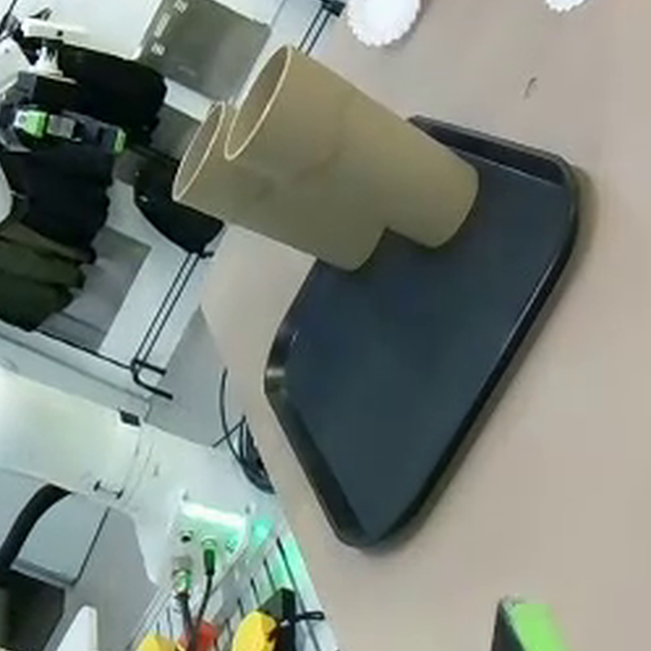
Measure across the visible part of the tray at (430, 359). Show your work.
True size ≈ 26.5 cm
Edge pixels: (313, 487), (514, 145)
Apparent size = √((514 - 313)² + (487 - 145)²) = 397 px
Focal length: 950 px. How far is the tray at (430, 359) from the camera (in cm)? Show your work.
Distance from the camera = focal length × true size / apparent size = 950 × 26.5 / 397 = 63.4 cm
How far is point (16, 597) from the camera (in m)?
5.45
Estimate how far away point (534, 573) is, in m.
0.41
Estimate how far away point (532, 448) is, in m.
0.46
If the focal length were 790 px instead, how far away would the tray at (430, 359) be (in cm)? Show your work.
Distance from the camera = focal length × true size / apparent size = 790 × 26.5 / 397 = 52.7 cm
